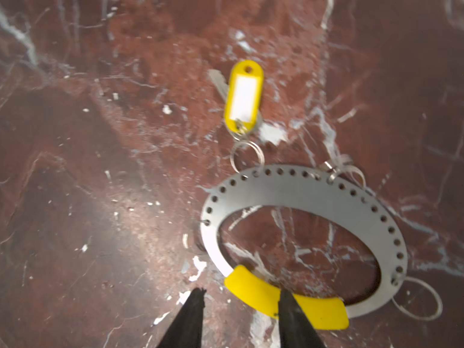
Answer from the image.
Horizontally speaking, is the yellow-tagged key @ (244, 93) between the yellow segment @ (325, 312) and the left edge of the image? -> yes
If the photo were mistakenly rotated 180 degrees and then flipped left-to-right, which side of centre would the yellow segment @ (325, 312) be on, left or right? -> right
